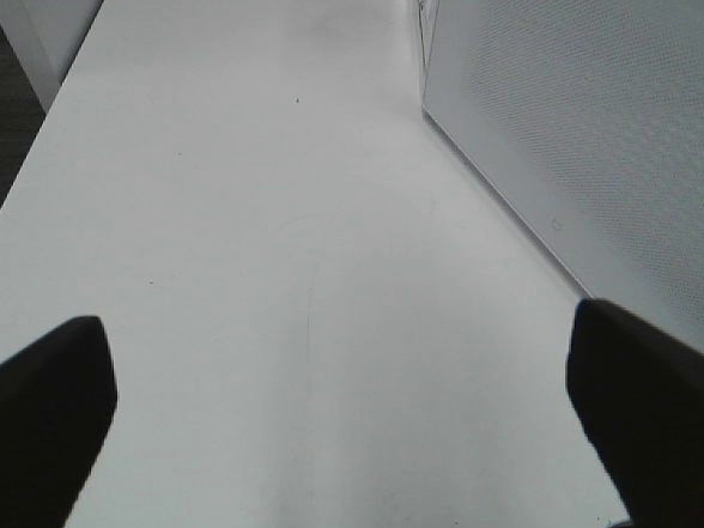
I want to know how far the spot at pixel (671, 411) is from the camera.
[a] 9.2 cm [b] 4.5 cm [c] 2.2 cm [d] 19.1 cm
a
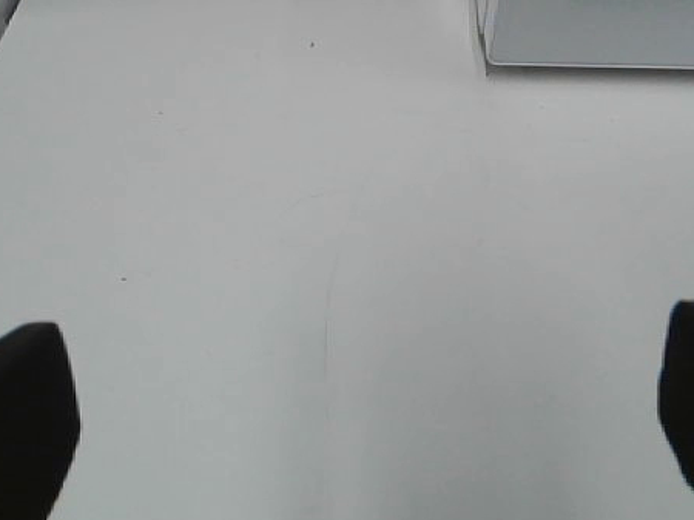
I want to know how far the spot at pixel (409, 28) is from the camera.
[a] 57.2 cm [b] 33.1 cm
a
